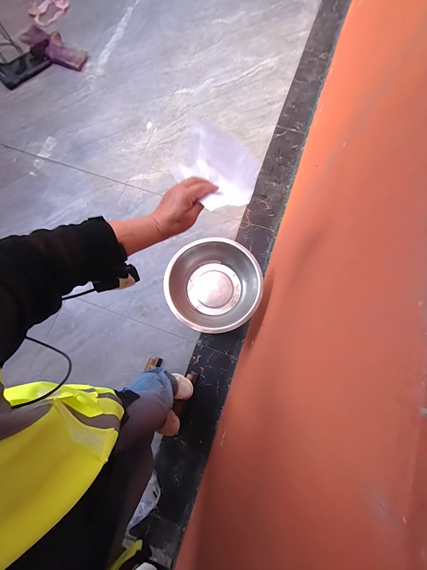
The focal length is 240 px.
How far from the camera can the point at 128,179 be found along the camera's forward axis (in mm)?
1615

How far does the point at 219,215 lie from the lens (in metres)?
1.553

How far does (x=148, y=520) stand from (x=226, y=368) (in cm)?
76.8

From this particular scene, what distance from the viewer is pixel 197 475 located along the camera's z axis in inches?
45.91

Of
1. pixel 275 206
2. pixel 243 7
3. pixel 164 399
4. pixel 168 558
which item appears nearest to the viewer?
pixel 164 399

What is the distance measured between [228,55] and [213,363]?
7.352 ft

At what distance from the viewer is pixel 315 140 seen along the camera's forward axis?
149.6cm

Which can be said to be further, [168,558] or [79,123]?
[79,123]

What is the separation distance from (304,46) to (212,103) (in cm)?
90.6

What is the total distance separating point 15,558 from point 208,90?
227.0 cm

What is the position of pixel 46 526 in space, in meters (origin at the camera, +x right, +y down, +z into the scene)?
(-0.123, 0.178, 0.177)

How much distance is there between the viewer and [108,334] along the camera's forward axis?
1.343 m

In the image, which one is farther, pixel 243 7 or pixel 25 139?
pixel 243 7

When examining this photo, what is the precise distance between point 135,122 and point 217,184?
1.768 meters

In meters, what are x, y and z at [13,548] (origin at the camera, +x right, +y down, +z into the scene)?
(-0.126, 0.166, 0.151)

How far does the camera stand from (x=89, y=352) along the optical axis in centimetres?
131.8

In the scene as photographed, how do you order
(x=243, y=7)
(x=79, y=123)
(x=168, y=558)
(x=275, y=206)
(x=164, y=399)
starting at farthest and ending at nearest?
1. (x=243, y=7)
2. (x=79, y=123)
3. (x=275, y=206)
4. (x=168, y=558)
5. (x=164, y=399)

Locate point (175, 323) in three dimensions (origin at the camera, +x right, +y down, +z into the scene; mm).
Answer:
(-215, 221, 1368)

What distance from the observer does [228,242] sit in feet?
3.105

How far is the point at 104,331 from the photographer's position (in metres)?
1.344

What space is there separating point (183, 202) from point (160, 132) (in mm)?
1684

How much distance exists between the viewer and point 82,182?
164.3 centimetres

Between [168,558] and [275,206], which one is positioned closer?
[168,558]
